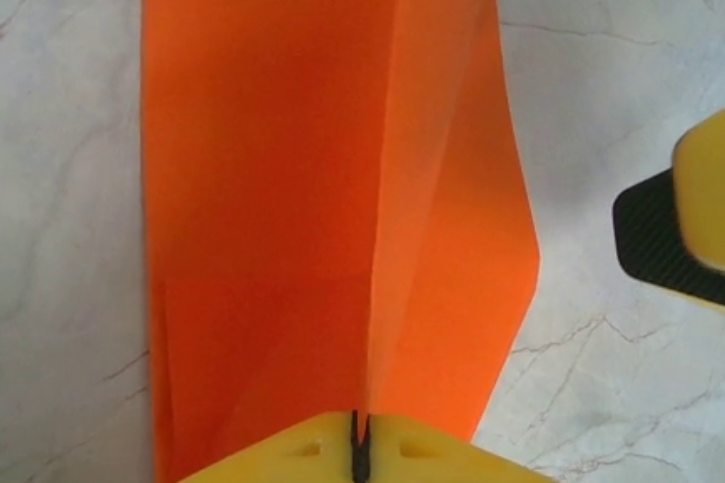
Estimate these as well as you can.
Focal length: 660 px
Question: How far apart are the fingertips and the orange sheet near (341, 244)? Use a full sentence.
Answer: The orange sheet near (341, 244) is located 41 millimetres from the end effector's fingertips.

